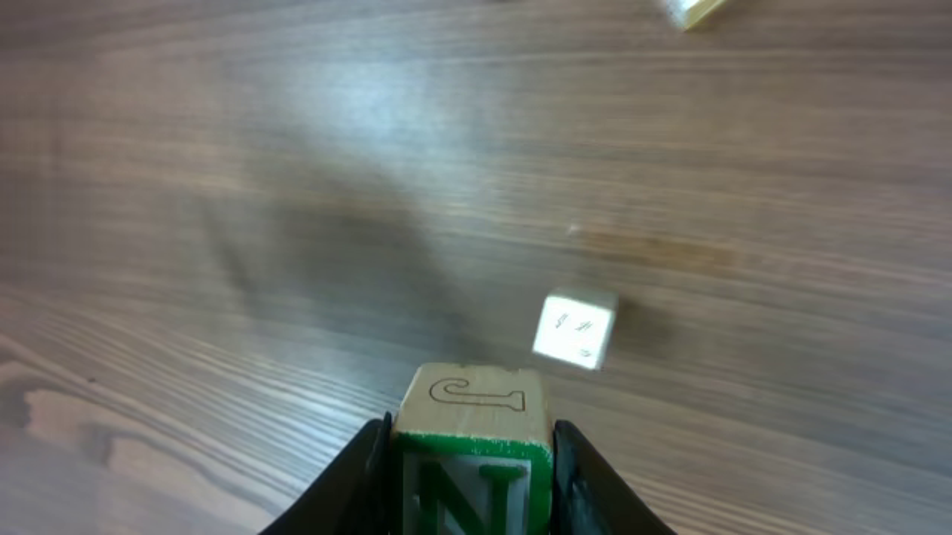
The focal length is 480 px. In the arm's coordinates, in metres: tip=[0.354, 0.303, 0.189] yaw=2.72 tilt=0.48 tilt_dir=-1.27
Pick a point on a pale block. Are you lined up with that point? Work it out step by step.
Pale block: at (576, 321)
Where the gripper would land: (470, 443)
Gap right in the picture ≈ 0.003 m
Gap up in the picture ≈ -0.001 m
Picture right, in the arm's axes = (cos(yaw), sin(yaw)) = (cos(2.72), sin(2.72)) = (-0.912, 0.409)
Picture up, in the arm's axes = (-sin(yaw), cos(yaw)) = (-0.409, -0.912)
Move = gap right × picture right + gap up × picture up = 0.003 × (-0.912, 0.409) + (-0.001) × (-0.409, -0.912) = (-0.002, 0.002) m
Goal = tip + move = (0.354, 0.303) + (-0.002, 0.002) = (0.352, 0.305) m
Distance to move = √((-0.002)² + 0.002²) = 0.003 m
Lined up (within 0.02 m)? 0.003 < 0.02, so yes
